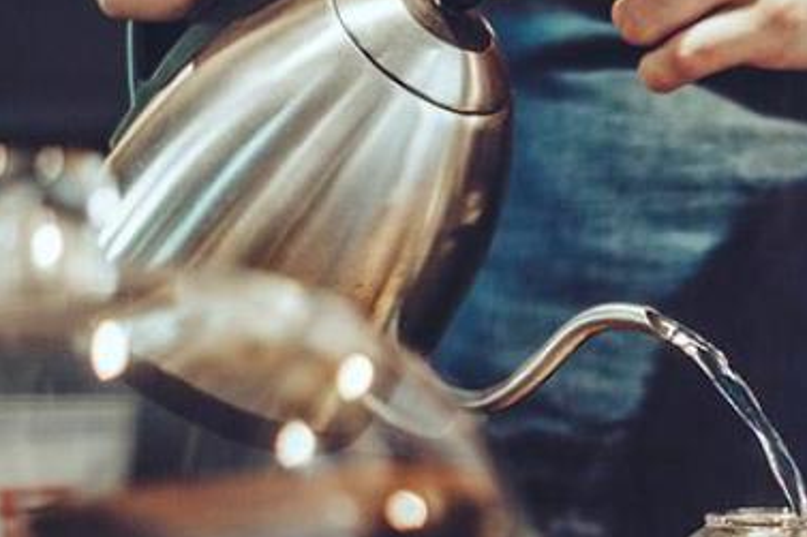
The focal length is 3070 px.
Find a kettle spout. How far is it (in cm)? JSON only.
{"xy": [568, 349], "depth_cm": 118.2}
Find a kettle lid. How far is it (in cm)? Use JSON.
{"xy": [422, 39], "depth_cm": 121.9}
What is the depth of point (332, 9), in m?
1.232
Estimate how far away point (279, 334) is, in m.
0.976
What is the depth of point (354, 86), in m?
1.214
